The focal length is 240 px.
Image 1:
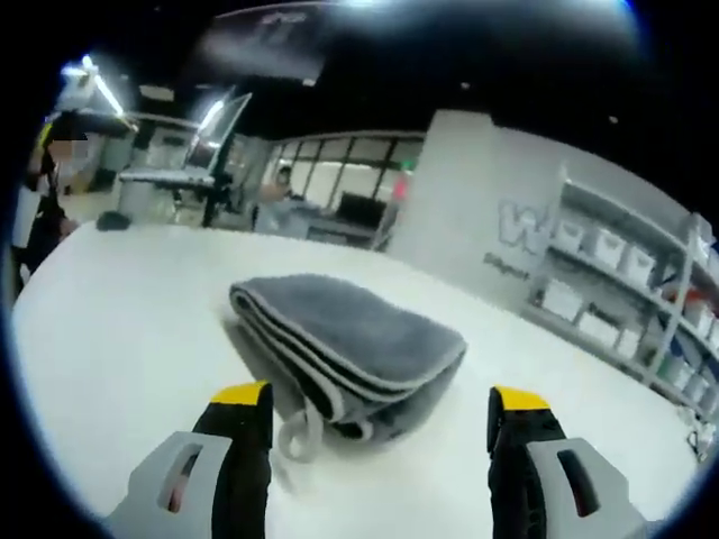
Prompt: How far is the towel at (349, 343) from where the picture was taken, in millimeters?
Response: 156 mm

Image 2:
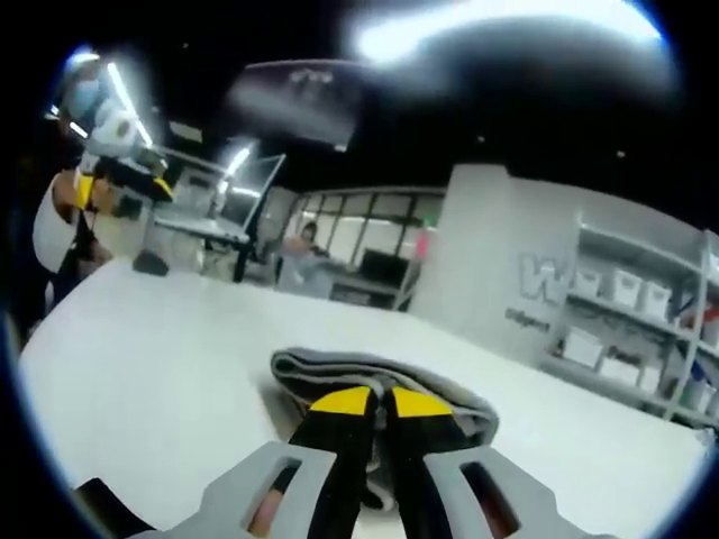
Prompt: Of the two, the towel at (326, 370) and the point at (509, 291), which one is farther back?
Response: the point at (509, 291)

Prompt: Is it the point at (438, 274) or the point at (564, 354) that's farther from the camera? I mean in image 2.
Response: the point at (438, 274)

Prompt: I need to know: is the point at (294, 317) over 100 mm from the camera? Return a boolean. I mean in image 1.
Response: true

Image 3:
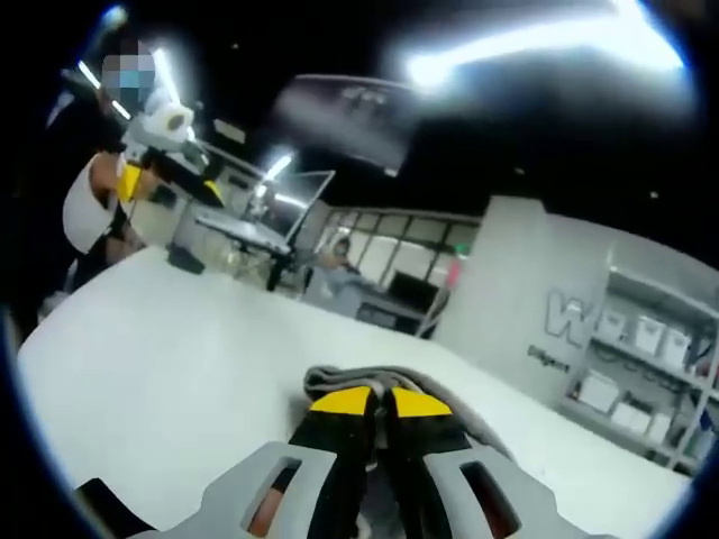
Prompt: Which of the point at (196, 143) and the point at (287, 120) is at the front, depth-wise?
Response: the point at (287, 120)

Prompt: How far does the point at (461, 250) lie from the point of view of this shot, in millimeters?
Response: 3774 mm

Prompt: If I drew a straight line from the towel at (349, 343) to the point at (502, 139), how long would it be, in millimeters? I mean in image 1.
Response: 3005 mm

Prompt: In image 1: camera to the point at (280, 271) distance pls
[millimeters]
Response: 421 mm

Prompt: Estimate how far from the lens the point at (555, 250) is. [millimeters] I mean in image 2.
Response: 2001 mm

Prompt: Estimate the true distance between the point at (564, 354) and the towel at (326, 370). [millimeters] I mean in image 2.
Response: 2212 mm

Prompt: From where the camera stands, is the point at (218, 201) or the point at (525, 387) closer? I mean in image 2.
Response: the point at (525, 387)

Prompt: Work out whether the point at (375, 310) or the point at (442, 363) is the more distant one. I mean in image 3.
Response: the point at (375, 310)

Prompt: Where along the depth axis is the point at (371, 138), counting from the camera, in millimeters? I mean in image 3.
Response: 593 mm

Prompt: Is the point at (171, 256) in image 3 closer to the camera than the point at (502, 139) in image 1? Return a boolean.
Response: true

